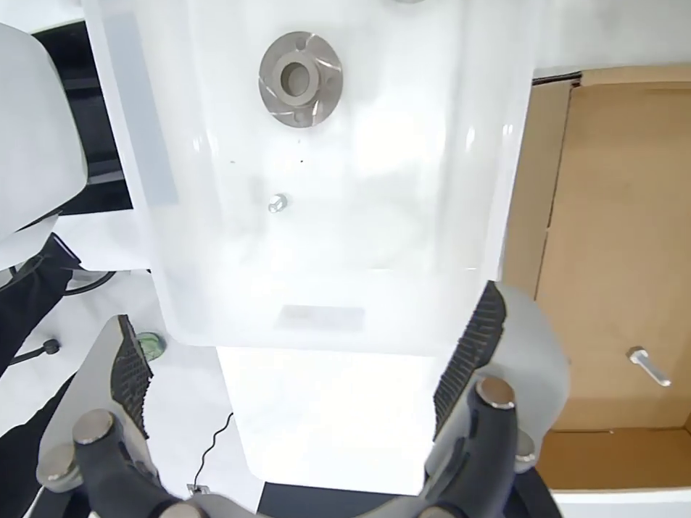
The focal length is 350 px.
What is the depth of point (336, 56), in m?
0.213
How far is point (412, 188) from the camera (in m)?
0.253
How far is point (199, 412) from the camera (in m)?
1.485
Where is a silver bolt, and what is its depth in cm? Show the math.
Pixel: (650, 366)
Edge pixels: (630, 348), (668, 386)
Apparent size = sqrt((668 - 630)^2 + (386 - 348)^2) = 54 px
True size: about 3.9 cm
Distance from the camera = focal length * true size / apparent size = 350 * 3.9 / 54 = 25.3 cm
